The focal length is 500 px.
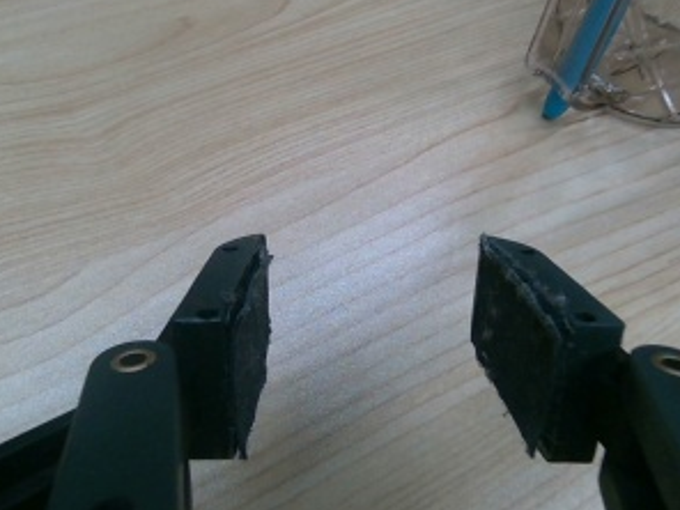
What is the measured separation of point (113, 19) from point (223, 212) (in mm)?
105

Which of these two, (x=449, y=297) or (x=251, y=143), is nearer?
(x=449, y=297)

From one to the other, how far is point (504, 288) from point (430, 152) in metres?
0.089

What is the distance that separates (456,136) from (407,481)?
4.41 inches

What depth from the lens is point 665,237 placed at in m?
0.158

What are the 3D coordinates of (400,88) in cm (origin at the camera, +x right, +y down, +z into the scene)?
(2.2, -6.1, 18.3)

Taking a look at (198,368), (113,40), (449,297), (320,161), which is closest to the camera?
(198,368)

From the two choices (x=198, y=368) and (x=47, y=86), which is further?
(x=47, y=86)

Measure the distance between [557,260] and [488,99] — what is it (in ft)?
0.224

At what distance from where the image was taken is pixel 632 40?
160 millimetres

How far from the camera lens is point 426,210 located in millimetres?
156

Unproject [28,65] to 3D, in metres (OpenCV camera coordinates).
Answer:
(-0.113, -0.069, 0.174)

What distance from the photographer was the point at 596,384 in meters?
0.073

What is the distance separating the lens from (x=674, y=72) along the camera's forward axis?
0.537ft

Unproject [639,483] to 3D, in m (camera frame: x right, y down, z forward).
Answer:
(0.039, 0.029, 0.065)

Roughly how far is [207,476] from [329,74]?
5.51 inches

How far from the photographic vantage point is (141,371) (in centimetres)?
6.6

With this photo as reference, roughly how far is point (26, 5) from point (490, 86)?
0.606 ft

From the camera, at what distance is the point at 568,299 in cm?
7.7

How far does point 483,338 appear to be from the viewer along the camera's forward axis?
0.097 m

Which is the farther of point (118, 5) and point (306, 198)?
point (118, 5)

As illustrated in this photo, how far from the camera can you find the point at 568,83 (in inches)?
6.35

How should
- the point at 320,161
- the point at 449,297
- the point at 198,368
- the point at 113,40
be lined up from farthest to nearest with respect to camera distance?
the point at 113,40 → the point at 320,161 → the point at 449,297 → the point at 198,368
